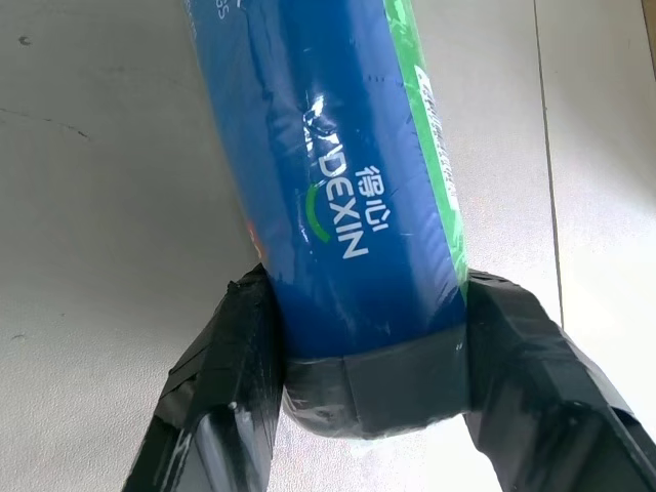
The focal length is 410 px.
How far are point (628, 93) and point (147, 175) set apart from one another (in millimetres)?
245

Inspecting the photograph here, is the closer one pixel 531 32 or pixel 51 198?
pixel 51 198

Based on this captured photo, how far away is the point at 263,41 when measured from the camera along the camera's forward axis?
68 millimetres

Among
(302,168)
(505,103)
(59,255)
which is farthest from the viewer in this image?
(505,103)

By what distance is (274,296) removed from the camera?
7.9cm

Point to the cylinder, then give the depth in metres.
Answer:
(328, 185), 0.067 metres

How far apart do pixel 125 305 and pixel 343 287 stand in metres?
0.06

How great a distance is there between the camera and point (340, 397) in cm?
7.4

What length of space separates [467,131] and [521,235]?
0.05 metres

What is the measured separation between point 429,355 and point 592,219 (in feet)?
0.51

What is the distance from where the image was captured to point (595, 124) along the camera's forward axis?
196 mm

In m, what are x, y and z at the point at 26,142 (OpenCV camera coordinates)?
(-0.071, -0.025, 0.096)

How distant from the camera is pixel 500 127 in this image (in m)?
0.17

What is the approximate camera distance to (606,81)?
207 mm

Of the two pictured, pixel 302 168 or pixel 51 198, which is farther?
pixel 51 198

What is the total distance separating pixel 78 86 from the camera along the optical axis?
101 millimetres

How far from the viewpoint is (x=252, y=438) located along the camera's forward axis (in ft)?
0.21

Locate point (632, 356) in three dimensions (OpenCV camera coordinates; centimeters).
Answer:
(13.8, 4.9, 17.9)
